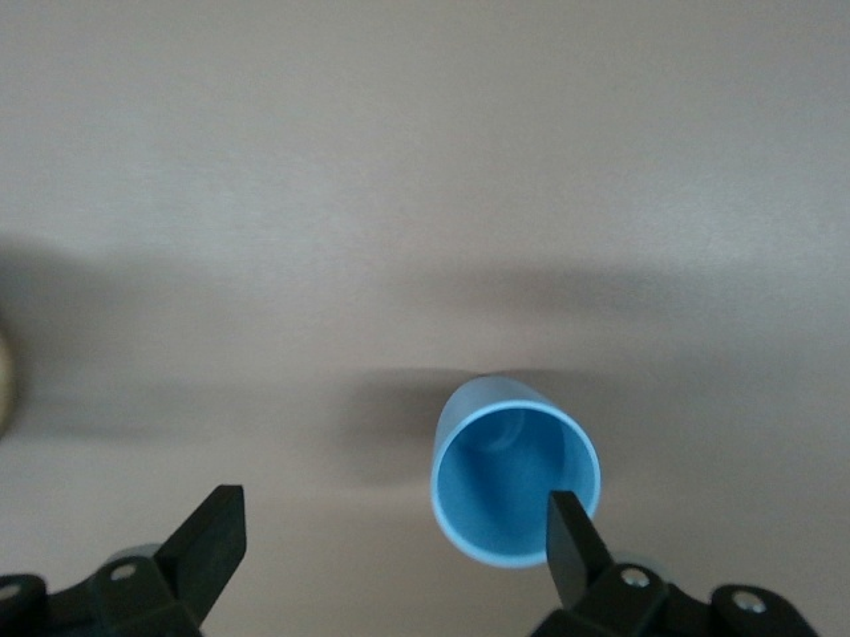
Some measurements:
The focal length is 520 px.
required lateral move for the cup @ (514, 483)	Right
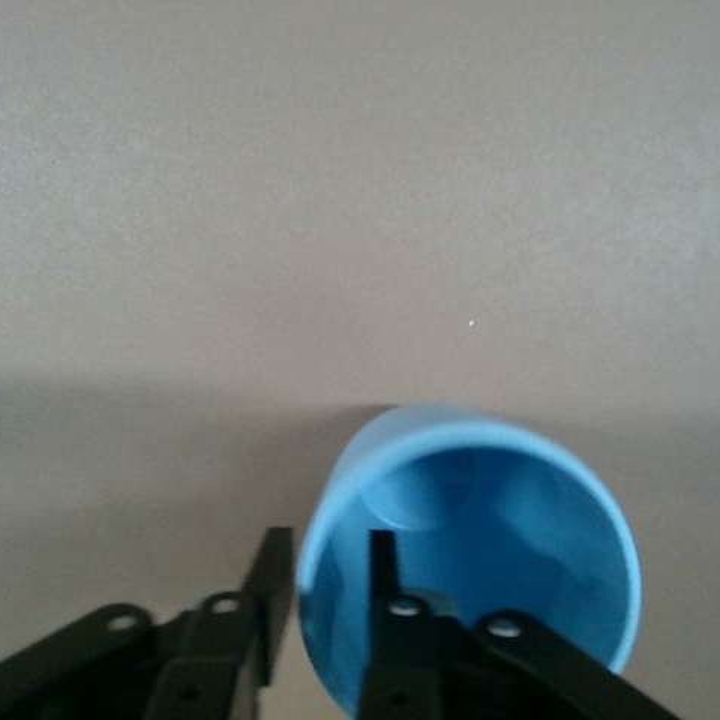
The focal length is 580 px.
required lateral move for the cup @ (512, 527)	Right
